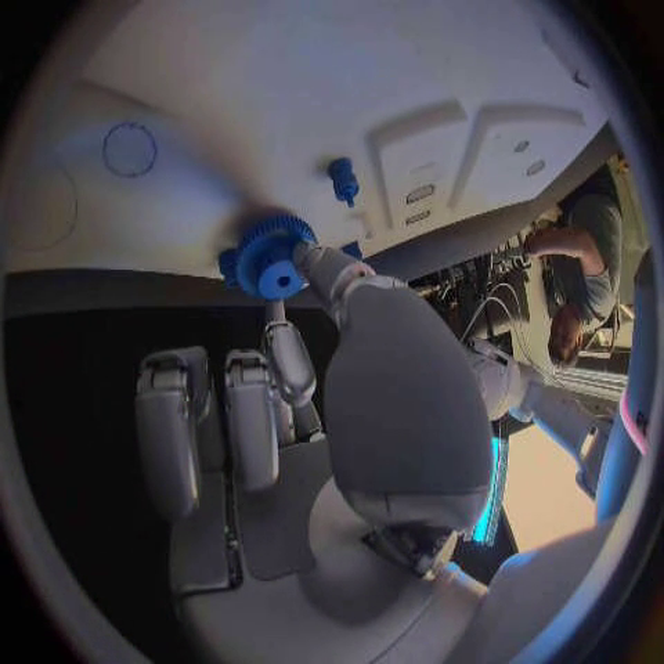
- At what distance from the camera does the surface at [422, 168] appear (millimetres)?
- That's 90 mm.
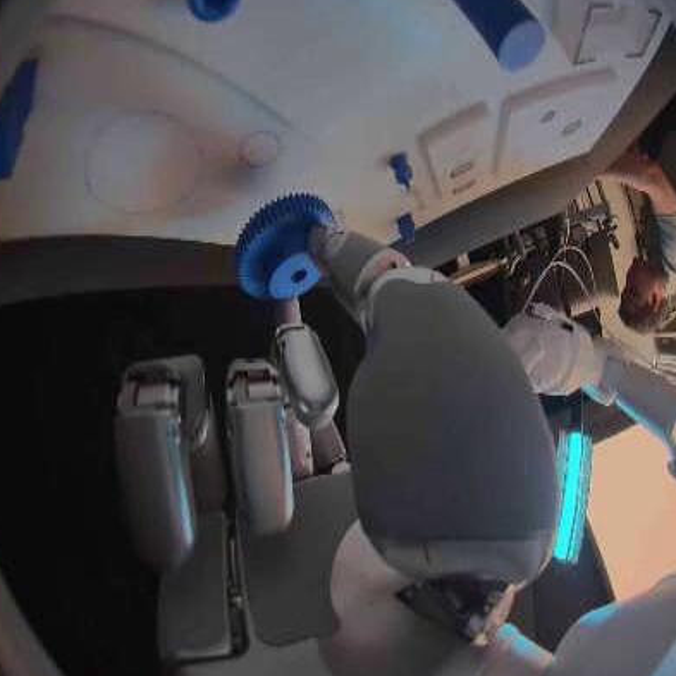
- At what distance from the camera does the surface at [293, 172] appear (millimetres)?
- That's 135 mm.
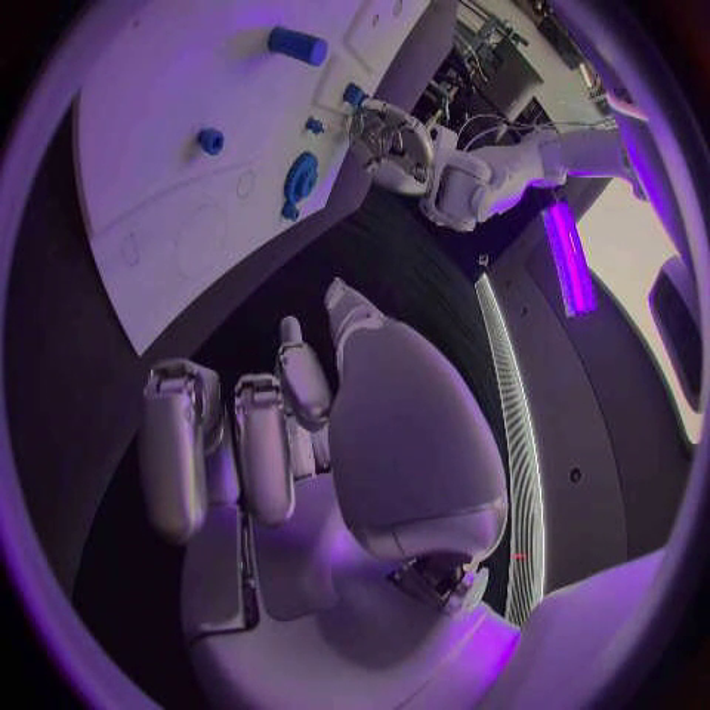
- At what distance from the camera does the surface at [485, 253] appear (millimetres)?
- That's 2331 mm.
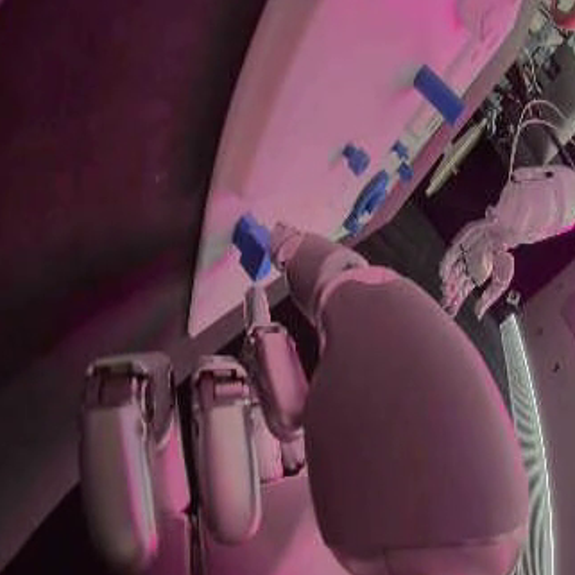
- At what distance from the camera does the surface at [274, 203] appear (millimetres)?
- That's 149 mm.
